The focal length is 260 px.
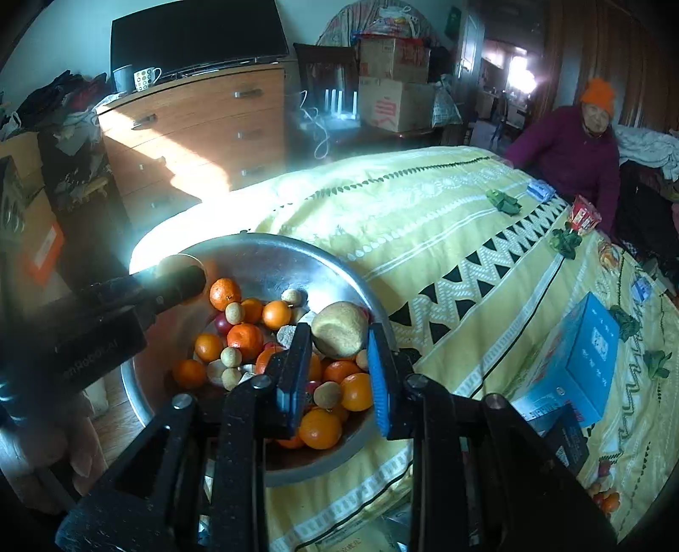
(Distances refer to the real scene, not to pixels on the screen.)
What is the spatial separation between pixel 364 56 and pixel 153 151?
1297mm

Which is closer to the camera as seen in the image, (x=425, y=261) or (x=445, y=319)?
(x=445, y=319)

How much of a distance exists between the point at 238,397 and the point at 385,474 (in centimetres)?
22.9

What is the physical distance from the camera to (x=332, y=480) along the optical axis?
0.633ft

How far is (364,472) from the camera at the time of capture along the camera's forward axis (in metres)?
0.20

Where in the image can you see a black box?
[565,437]

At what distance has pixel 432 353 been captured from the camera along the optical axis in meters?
0.31

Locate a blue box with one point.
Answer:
(586,361)

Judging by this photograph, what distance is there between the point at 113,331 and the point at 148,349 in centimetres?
17.7

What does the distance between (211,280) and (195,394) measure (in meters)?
0.14

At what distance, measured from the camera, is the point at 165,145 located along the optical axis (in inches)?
29.88

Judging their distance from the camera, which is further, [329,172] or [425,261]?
[329,172]

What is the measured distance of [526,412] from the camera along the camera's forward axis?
0.20m

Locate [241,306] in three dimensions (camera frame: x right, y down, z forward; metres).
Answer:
(-0.108, 0.042, 0.288)

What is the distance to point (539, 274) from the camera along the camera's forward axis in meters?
0.44

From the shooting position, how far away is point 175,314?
262 mm

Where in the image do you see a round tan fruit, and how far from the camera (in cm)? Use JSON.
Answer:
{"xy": [340, 329], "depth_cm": 11.2}

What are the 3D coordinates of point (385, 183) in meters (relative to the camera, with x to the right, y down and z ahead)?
(0.123, -0.212, 0.606)

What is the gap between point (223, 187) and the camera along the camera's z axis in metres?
1.03
